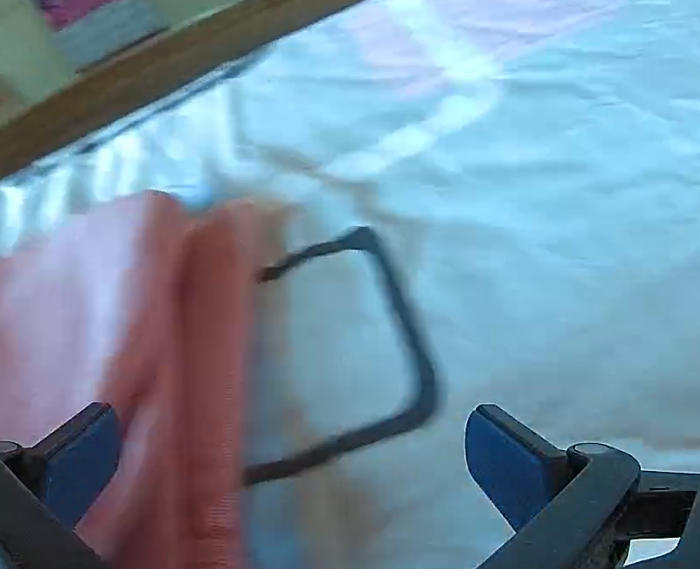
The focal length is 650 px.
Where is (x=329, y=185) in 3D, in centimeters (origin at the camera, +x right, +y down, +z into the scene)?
(-1.0, -4.9, 31.8)

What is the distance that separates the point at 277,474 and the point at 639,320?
134mm

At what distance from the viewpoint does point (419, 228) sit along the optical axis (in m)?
0.276

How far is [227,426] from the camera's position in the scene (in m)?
0.222

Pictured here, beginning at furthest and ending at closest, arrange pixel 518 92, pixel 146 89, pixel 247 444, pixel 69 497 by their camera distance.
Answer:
pixel 146 89, pixel 518 92, pixel 247 444, pixel 69 497

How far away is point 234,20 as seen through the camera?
1.662 meters

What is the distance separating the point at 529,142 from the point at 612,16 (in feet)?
0.400

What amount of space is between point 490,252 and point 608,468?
0.170m

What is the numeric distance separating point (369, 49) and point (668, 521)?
1.233 ft

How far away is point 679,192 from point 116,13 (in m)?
2.398

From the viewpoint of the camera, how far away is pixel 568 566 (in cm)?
6.6

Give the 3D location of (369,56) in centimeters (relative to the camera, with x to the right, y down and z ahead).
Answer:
(1.4, -14.5, 39.9)

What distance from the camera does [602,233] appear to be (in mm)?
234

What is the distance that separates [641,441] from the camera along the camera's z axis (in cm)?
17.7

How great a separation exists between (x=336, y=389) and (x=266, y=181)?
0.486ft

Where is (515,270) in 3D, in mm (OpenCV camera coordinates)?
(63, -5, 240)

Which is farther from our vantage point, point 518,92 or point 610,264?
point 518,92

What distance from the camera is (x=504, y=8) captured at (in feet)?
1.248

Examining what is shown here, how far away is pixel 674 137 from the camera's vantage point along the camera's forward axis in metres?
0.251

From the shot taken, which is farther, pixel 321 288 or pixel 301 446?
pixel 321 288

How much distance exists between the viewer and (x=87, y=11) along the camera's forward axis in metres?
2.143

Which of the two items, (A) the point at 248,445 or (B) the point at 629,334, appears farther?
(A) the point at 248,445

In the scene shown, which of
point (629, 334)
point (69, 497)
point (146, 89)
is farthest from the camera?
point (146, 89)
